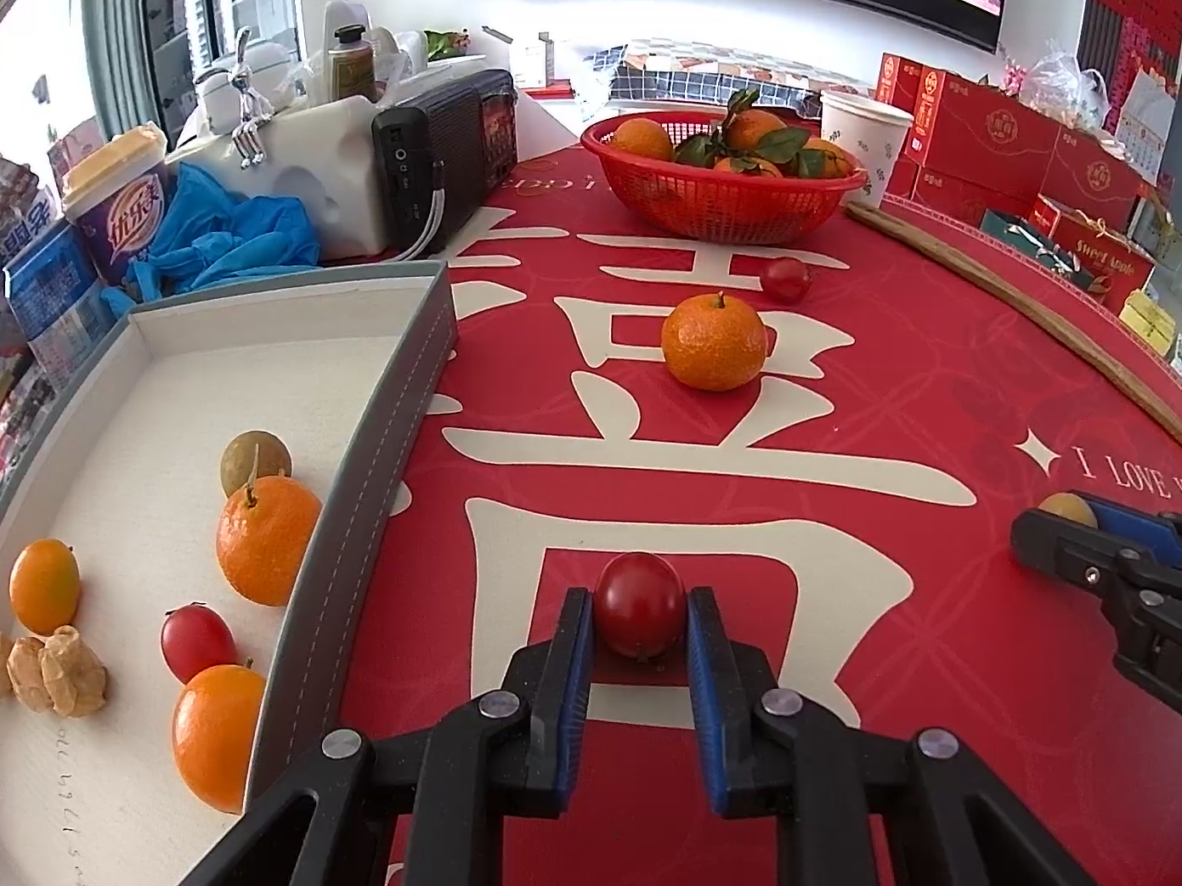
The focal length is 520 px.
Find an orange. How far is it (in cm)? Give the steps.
Location: (713, 336)
Endpoints: (661, 341), (766, 341)
Apparent size = 766 - 661 = 105 px
Physical size ≈ 3.6 cm
Distance = focal length × physical size / apparent size = 520 × 3.6 / 105 = 17.8 cm
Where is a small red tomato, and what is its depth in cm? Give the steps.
Location: (637, 597)
Endpoints: (639, 552), (639, 659)
Apparent size = 659 - 552 = 107 px
Physical size ≈ 2.4 cm
Distance = focal length × physical size / apparent size = 520 × 2.4 / 107 = 11.7 cm
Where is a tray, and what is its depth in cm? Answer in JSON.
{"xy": [320, 367], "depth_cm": 18.7}
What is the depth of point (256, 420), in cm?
16.8
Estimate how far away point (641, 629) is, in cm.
10.9
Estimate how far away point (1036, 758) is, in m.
0.099
